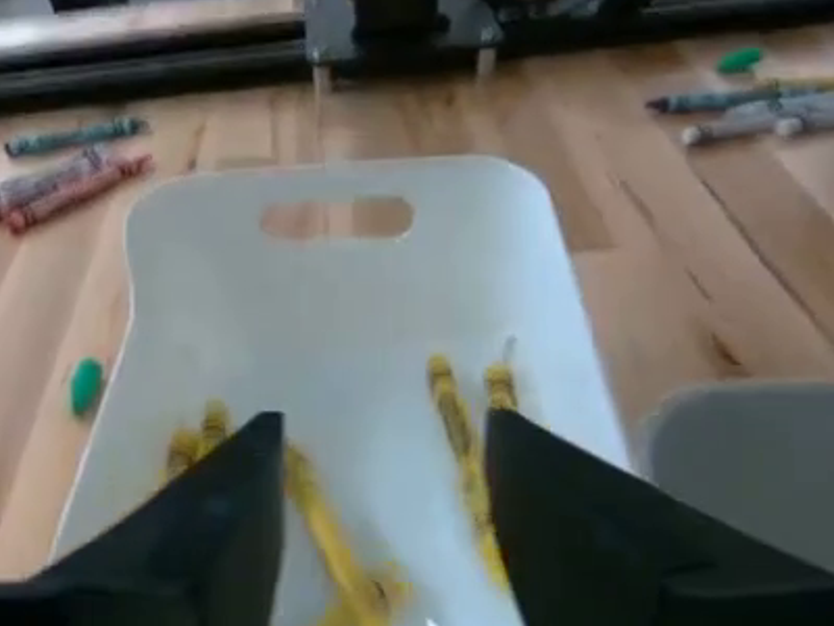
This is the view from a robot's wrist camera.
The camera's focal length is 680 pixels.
In OpenGL-style texture coordinates with v = 0 at the bottom of the image, which has the greater v, the yellow crayon at (x=355, y=587) or the blue crayon at (x=44, y=142)? the blue crayon
After a left-right flip of the image, is the yellow crayon at (x=355, y=587) to the left or right of the blue crayon at (x=44, y=142)? left
If the blue crayon at (x=44, y=142) slid into the yellow crayon at (x=355, y=587), which way would the yellow crayon at (x=355, y=587) get knocked from the camera's view, right or left? right
Counting pixel rows from the top of the image, which of the yellow crayon at (x=355, y=587) or the blue crayon at (x=44, y=142) has the lower row index? the blue crayon
